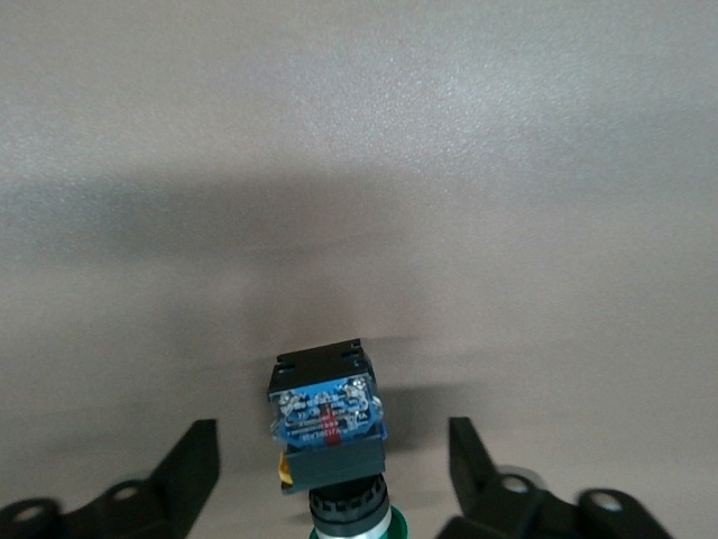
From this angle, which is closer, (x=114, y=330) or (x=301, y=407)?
(x=301, y=407)

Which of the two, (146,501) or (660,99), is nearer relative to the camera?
(146,501)

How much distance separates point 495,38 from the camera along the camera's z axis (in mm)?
137

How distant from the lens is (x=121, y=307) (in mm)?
155

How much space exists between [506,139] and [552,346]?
3.12 inches

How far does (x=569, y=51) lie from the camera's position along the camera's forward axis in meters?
0.14

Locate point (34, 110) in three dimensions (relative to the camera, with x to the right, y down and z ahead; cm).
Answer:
(-10.5, -5.1, 13.7)

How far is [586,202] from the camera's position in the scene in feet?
0.50

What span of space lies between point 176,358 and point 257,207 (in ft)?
0.21

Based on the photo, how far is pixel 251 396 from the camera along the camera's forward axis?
0.17 m

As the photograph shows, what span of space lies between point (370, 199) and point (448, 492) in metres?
0.13

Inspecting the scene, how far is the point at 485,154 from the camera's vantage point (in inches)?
5.75

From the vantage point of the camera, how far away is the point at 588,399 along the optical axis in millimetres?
172

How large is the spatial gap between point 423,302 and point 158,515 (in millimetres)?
102

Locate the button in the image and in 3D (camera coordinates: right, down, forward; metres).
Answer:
(328, 421), at (-0.011, 0.047, 0.136)

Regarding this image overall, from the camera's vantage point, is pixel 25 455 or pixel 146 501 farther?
pixel 25 455

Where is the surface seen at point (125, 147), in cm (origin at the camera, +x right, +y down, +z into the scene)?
(-7.8, -4.0, 14.1)

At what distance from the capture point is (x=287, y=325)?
0.16m
